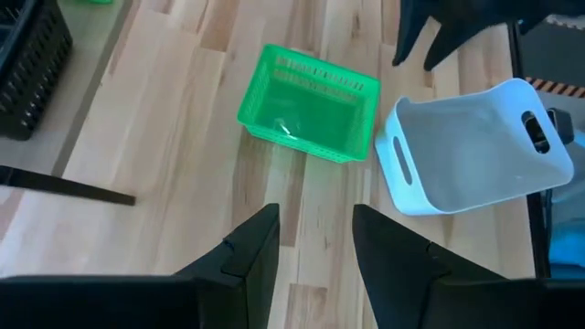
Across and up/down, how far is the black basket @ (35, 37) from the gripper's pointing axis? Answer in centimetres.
Left by 17.2 centimetres and up by 6.9 centimetres

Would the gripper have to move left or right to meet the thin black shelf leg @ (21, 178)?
Left

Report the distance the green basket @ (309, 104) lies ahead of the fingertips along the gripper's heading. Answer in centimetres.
31.9 centimetres

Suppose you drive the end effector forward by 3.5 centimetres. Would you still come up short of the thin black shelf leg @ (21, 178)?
Yes

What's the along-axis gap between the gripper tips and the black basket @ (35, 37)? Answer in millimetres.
102 millimetres

